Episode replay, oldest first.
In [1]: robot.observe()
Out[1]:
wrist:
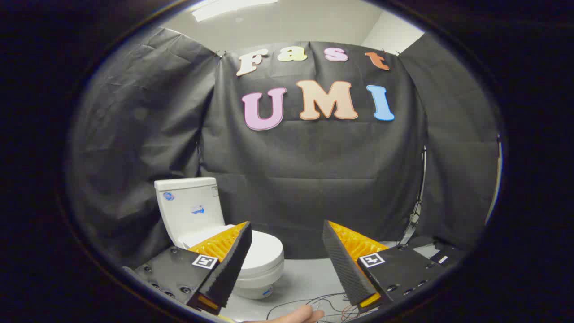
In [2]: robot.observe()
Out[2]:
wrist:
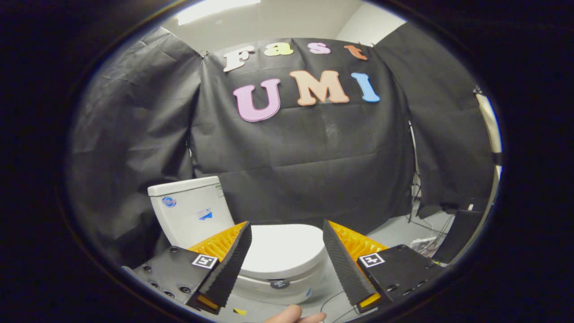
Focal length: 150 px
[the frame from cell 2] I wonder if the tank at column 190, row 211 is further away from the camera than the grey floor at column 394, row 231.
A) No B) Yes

A

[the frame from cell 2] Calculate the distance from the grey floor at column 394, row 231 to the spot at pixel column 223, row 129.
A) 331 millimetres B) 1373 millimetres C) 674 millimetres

B

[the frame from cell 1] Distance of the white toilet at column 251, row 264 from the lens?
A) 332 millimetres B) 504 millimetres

A

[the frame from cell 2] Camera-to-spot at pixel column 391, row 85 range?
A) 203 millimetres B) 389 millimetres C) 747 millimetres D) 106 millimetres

C

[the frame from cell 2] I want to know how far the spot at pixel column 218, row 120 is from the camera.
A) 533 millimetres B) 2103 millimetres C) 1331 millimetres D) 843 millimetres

D

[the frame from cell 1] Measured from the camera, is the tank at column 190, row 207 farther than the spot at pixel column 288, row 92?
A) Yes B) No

B

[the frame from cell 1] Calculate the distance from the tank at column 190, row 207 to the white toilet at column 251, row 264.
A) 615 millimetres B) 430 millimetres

B

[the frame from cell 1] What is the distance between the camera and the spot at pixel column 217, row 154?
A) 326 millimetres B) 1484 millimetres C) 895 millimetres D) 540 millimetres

C

